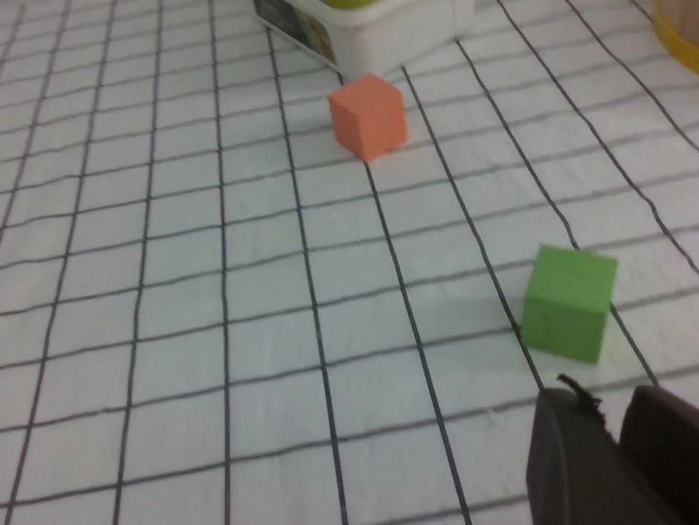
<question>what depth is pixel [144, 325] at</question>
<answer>around 0.364 meters</answer>
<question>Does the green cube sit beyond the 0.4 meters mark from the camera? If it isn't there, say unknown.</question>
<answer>no</answer>
